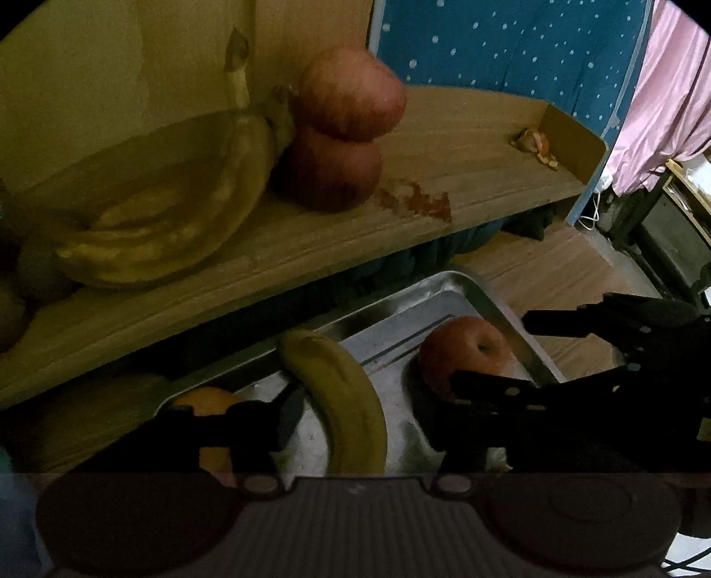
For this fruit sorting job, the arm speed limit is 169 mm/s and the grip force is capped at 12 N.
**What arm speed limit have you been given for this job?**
169 mm/s

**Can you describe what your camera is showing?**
My black gripper is in front of a metal tray of fruit, with more fruit on a wooden shelf behind it and curtains in the background.

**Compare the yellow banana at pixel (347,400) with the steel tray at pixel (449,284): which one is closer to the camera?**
the yellow banana

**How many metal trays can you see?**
One

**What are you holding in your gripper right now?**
My gripper does not appear to be holding anything.

